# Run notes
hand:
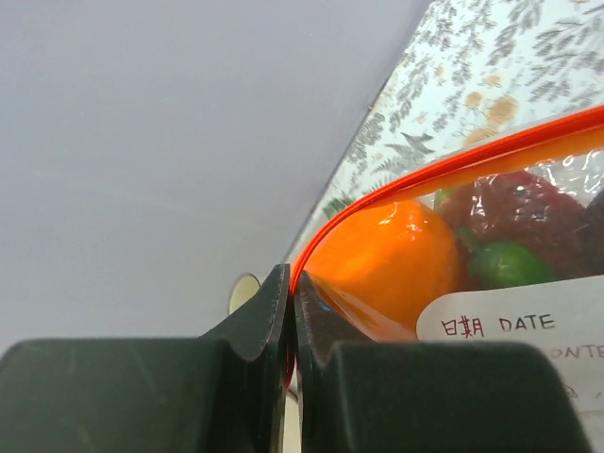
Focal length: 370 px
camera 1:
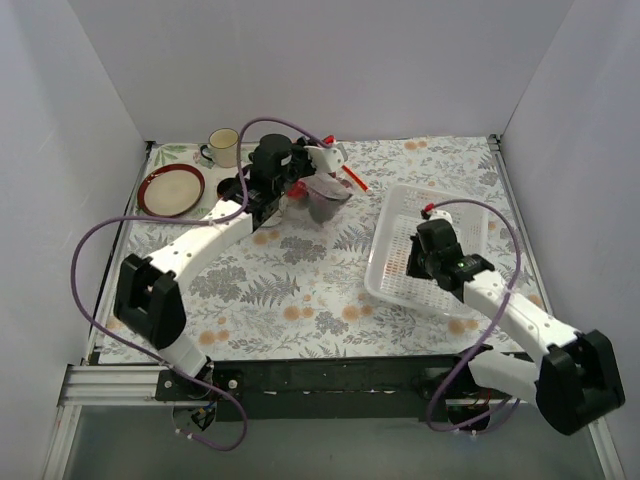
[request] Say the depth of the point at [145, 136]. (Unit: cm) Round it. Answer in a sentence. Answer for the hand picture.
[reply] The depth is 42 centimeters.
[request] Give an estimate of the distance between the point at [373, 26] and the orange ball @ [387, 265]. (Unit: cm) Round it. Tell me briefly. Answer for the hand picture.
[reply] roughly 46 centimeters
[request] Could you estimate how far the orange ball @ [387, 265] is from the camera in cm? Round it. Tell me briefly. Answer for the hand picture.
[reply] Around 13 centimeters.
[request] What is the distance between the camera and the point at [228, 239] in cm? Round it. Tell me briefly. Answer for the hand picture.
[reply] Close to 57 centimeters.
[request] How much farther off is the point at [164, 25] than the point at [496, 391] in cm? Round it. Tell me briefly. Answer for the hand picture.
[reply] Something like 34 centimeters.
